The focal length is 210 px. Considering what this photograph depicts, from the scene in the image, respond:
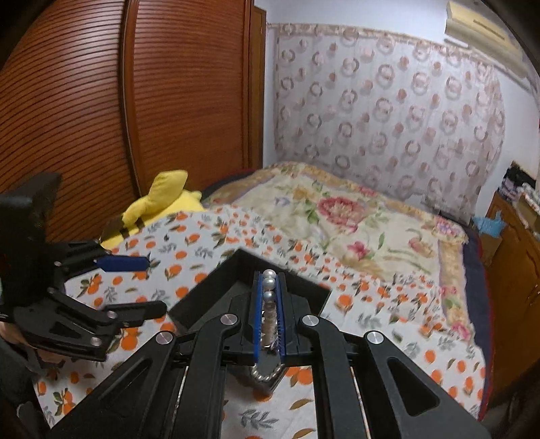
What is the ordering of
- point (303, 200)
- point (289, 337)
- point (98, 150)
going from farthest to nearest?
point (303, 200) > point (98, 150) > point (289, 337)

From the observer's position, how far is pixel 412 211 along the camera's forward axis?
1005 mm

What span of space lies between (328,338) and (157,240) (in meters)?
0.38

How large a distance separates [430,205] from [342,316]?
193.6 centimetres

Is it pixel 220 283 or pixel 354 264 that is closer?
pixel 220 283

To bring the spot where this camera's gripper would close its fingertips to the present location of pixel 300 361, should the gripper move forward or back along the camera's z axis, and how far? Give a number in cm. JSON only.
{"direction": "back", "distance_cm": 6.4}

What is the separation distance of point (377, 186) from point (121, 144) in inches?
78.62

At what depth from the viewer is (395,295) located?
0.53m

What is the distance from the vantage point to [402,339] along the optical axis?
0.670 feet

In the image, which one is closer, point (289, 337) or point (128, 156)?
point (289, 337)

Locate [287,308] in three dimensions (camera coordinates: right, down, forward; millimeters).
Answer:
(8, 35, 86)

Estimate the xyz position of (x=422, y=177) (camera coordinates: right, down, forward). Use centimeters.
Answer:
(138.9, -45.3, 146.6)

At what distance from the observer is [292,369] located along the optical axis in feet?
0.62

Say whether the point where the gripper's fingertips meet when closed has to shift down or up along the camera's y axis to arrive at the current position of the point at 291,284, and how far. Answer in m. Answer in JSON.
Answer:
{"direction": "down", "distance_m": 0.031}

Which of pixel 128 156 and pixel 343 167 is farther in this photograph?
pixel 343 167

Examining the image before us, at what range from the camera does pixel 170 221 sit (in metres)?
0.41

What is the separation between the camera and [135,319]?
0.12 meters

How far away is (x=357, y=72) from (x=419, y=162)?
0.97 metres

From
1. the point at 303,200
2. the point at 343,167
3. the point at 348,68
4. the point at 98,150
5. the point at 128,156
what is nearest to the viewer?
the point at 98,150

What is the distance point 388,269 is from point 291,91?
1.89 meters

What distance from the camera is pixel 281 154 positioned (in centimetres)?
220.5

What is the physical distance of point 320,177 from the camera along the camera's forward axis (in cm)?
125.9

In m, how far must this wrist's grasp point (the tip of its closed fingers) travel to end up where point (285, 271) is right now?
0.11

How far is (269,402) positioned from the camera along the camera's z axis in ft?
0.52

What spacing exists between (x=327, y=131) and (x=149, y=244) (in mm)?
1908

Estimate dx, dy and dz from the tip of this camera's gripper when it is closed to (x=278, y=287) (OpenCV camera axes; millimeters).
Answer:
(4, -5, -24)

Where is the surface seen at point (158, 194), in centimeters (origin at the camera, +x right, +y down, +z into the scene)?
(-31.9, -9.7, 53.6)
